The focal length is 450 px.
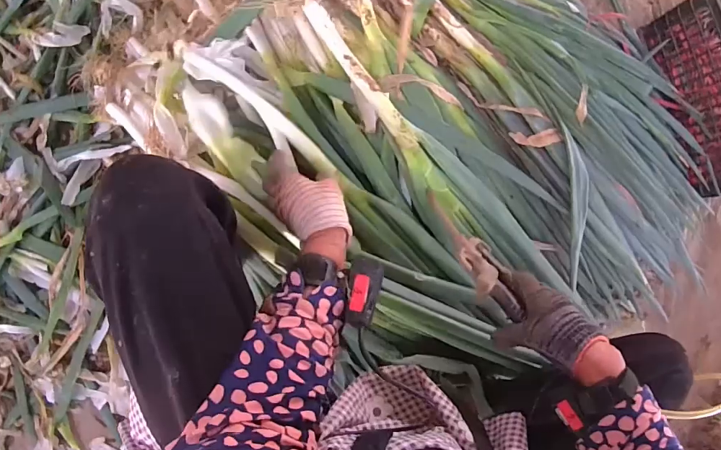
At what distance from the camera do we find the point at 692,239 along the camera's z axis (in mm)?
934

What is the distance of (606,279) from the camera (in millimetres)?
737

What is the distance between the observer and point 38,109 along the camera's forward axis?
64.8cm

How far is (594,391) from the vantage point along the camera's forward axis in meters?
0.401

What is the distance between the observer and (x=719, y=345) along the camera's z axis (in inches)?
37.74

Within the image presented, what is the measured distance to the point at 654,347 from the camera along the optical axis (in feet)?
1.588

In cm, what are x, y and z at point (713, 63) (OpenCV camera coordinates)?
(88.8, -38.8, 80.4)

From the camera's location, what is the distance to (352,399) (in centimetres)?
45.7

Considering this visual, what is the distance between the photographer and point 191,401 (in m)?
0.327

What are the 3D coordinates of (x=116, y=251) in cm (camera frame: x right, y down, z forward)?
(-18.9, 2.5, 30.6)

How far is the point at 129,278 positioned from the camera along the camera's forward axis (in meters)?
0.310

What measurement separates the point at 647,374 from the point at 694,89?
2.636 ft

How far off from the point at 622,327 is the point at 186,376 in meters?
0.871

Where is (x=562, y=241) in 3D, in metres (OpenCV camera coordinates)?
(0.353, 0.035, 0.726)

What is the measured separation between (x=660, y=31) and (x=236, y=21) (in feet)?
3.296
